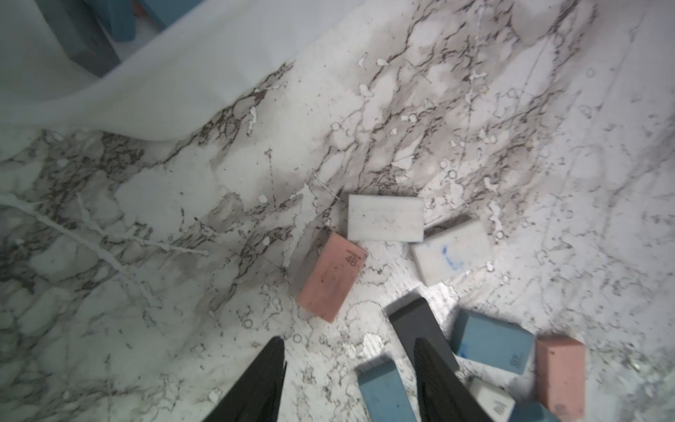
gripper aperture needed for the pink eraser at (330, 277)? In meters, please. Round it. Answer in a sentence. To fit around the pink eraser at (330, 277), the fingers should spread 0.02 meters.
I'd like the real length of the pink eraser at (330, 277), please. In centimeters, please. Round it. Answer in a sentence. The estimate for the length of the pink eraser at (330, 277) is 4 centimeters.
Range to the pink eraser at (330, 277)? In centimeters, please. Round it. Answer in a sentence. The depth of the pink eraser at (330, 277) is 13 centimeters.
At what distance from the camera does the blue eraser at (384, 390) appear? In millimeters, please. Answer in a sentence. The distance from the camera to the blue eraser at (384, 390) is 136 millimeters.
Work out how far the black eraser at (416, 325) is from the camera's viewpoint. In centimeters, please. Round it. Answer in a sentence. From the viewpoint of this photo, the black eraser at (416, 325) is 14 centimeters away.
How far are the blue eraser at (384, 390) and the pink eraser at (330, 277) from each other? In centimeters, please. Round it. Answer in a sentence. A string stretched from the blue eraser at (384, 390) to the pink eraser at (330, 277) would measure 7 centimeters.
